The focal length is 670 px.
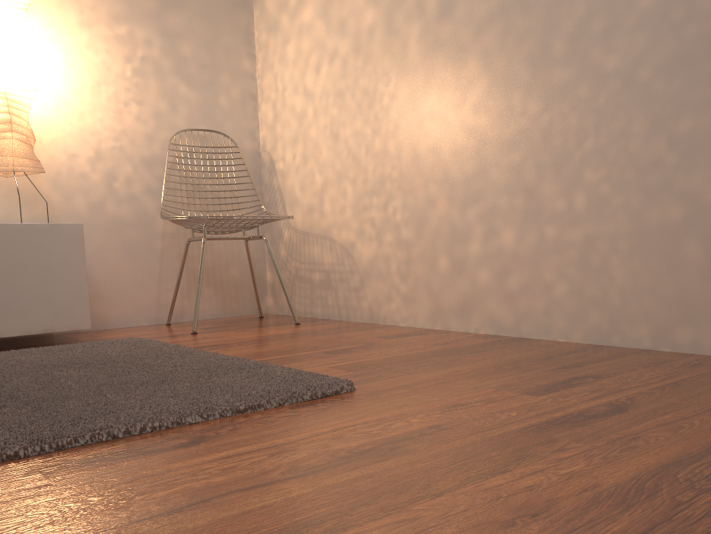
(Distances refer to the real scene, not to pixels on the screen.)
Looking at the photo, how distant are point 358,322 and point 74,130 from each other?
145 cm

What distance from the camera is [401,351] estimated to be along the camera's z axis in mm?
2018

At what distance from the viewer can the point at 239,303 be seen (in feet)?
11.1

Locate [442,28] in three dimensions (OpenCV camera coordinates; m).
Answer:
(0.31, -0.84, 2.46)

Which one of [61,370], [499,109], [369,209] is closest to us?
[61,370]

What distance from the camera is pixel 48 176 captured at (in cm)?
285

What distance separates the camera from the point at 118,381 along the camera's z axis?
1.56m

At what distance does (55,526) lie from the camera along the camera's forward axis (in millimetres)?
755

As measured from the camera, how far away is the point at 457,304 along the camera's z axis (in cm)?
245

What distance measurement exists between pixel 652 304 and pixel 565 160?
513 millimetres

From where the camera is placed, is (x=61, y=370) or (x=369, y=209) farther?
(x=369, y=209)

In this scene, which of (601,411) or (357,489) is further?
(601,411)

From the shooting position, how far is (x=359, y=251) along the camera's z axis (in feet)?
9.47

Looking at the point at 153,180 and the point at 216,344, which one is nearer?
the point at 216,344

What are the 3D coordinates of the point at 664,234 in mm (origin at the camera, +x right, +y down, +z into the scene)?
(845, -88, 1840)

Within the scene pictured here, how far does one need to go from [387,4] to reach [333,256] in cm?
105

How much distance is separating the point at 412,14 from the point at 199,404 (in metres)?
1.84

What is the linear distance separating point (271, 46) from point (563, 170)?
181cm

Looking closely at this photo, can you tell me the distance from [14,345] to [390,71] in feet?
5.79

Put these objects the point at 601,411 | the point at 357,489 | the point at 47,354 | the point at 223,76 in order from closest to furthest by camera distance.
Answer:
1. the point at 357,489
2. the point at 601,411
3. the point at 47,354
4. the point at 223,76

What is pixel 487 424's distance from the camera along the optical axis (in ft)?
3.72

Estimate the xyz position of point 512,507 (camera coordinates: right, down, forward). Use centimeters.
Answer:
(18, 28, 76)

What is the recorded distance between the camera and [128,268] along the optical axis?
3.05m
